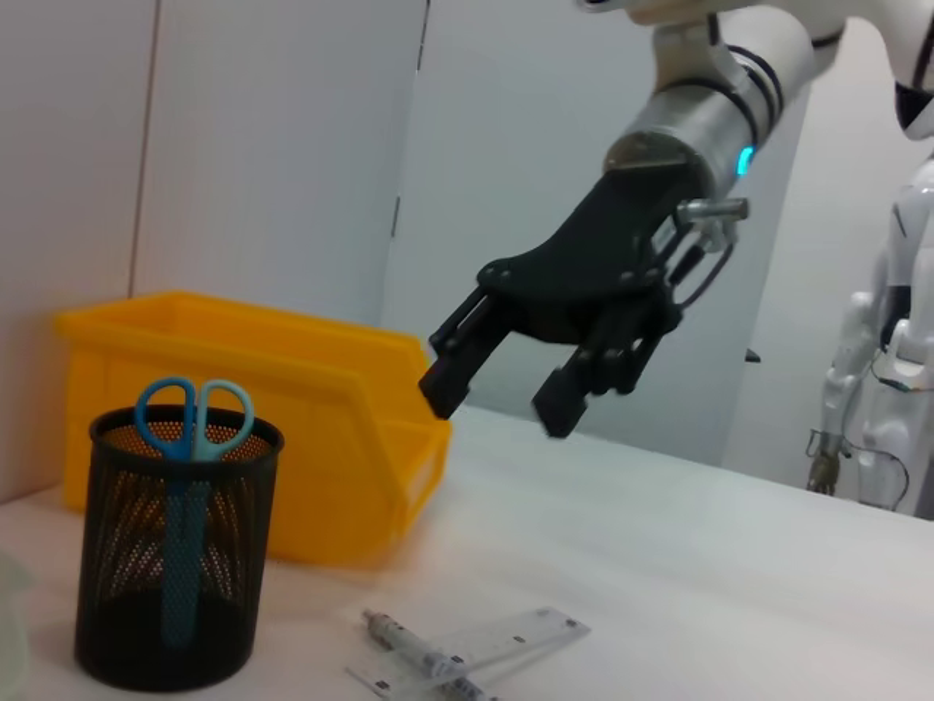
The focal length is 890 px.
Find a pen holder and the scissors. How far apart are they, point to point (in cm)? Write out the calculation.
Pen holder: at (177, 532), depth ≈ 36.8 cm
Scissors: at (186, 504), depth ≈ 36.4 cm
Gap across the image ≈ 1.3 cm
Depth gap = 36.8 - 36.4 = 0.4 cm
Distance = √(gap across the image² + depth gap²) = √(1.3² + 0.4²) = 1.4 cm
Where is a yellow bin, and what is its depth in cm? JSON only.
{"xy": [361, 463], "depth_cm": 48.9}
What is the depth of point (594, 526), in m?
0.649
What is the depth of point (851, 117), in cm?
238.7
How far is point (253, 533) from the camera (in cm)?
38.8
